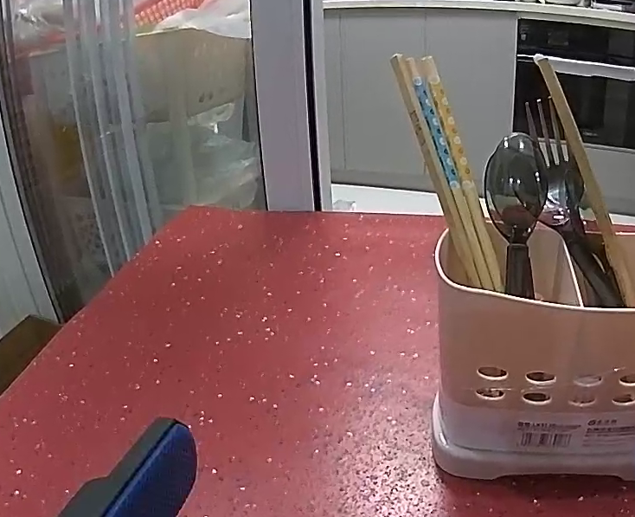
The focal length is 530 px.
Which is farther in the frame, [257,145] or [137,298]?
[257,145]

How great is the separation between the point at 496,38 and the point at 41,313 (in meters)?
1.703

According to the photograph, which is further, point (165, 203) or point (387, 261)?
point (165, 203)

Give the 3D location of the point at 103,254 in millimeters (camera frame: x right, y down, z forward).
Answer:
(-397, -9, 927)

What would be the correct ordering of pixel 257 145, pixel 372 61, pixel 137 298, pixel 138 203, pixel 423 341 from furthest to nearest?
pixel 372 61
pixel 138 203
pixel 257 145
pixel 137 298
pixel 423 341

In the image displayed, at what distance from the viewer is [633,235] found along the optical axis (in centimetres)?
26.8

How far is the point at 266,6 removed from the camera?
1.888ft

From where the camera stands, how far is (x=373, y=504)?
0.928 ft

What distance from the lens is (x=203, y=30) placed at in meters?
0.703

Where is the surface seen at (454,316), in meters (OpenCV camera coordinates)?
(0.064, 0.027, 0.243)

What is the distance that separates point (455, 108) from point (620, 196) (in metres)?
0.731

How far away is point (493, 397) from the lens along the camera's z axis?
0.259 metres

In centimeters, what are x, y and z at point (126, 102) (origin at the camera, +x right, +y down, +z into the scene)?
(-30.0, -23.5, 76.0)

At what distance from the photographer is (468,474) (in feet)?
0.938

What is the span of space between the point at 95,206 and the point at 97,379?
53.1 cm

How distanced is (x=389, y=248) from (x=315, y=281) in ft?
0.317

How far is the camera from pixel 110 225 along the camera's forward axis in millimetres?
873

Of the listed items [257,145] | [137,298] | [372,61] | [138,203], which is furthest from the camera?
[372,61]

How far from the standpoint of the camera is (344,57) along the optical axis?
205.6cm

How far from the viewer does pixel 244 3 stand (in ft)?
2.125

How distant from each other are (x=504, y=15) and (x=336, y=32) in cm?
67.8

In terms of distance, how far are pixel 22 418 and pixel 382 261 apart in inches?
14.63
